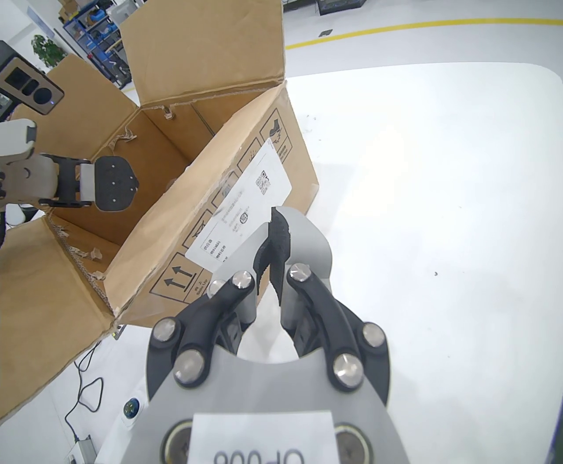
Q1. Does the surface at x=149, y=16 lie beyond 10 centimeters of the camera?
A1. yep

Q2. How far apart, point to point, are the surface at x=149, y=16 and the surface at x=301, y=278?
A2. about 36.8 centimeters

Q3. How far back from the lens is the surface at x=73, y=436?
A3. about 90.4 centimeters

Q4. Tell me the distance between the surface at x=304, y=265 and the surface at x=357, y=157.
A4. about 28.7 centimeters

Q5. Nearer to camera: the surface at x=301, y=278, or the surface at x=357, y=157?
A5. the surface at x=301, y=278

